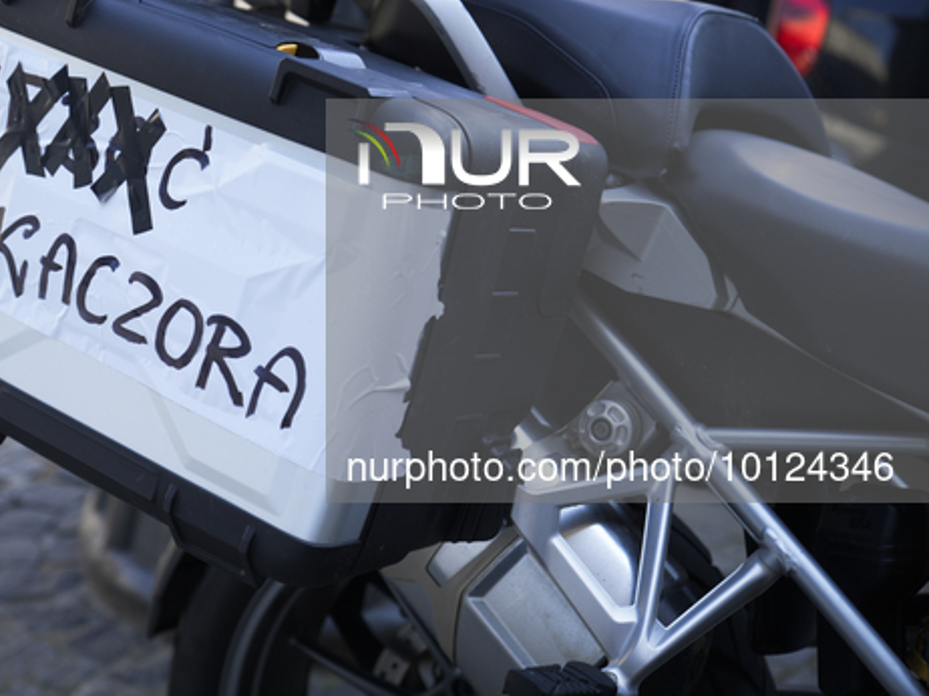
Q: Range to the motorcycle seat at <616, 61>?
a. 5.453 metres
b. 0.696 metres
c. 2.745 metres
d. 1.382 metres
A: d. 1.382 metres
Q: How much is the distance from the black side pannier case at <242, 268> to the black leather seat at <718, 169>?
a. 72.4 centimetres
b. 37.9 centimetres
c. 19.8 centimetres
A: b. 37.9 centimetres
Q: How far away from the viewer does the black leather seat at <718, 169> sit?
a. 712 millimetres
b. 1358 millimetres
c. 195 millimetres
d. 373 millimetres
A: b. 1358 millimetres
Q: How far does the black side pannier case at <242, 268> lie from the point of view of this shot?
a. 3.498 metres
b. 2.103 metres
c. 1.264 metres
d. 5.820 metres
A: c. 1.264 metres
